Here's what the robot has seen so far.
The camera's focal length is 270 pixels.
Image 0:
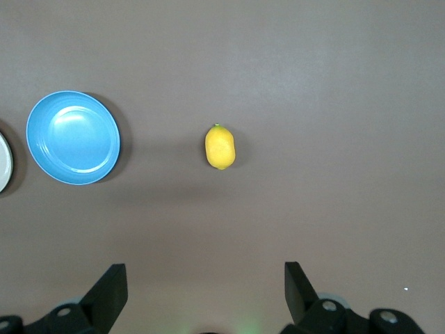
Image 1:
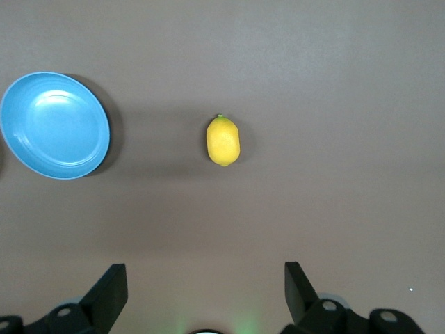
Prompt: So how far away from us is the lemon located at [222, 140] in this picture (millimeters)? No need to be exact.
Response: About 464 millimeters from the camera.

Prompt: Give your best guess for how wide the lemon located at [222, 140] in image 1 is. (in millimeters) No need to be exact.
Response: Roughly 59 millimeters.

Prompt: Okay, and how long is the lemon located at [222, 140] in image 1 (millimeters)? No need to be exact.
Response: Around 90 millimeters long.

